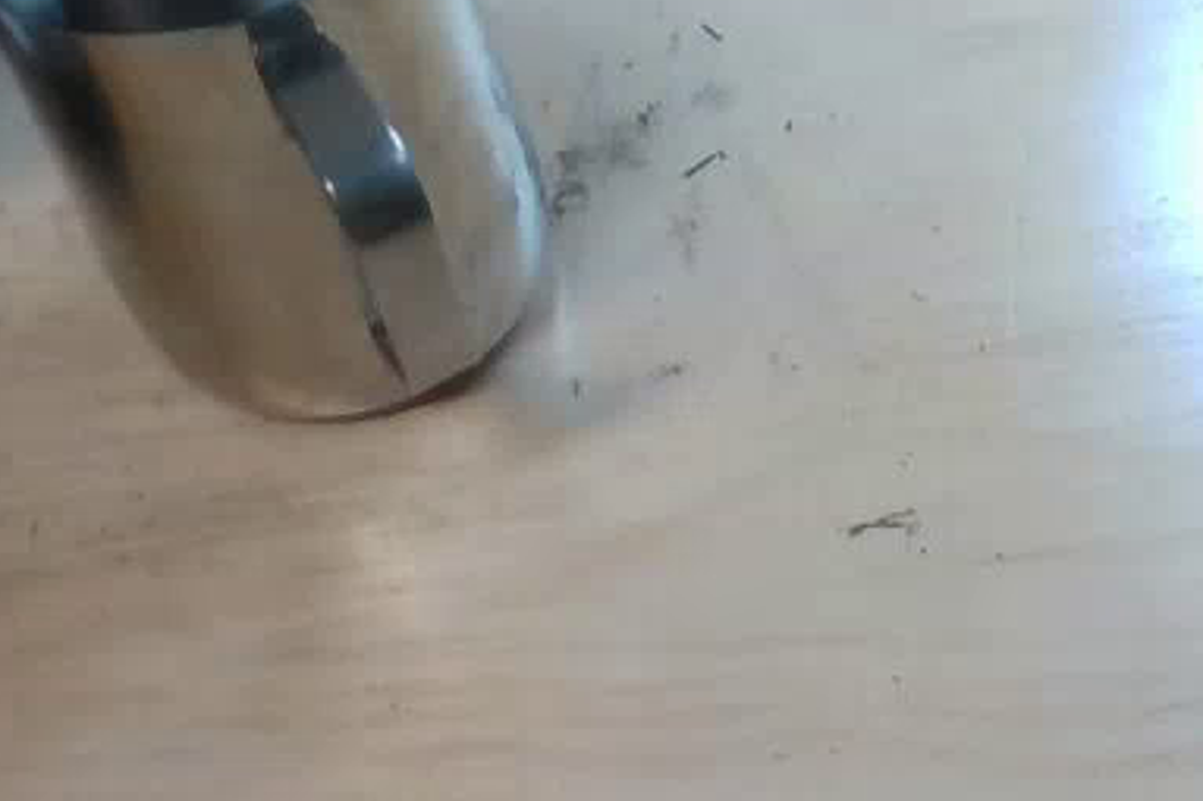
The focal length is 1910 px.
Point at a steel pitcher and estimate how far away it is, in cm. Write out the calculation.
Location: (255, 117)
Edge pixels: (58, 148), (473, 3)
Size in pixels = sqrt((473 - 58)^2 + (148 - 3)^2) = 440 px
True size ≈ 6.9 cm
Distance from the camera = focal length * true size / size in pixels = 1910 * 6.9 / 440 = 30.0 cm
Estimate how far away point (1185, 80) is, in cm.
38.3
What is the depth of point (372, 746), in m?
0.312
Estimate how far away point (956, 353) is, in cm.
34.9
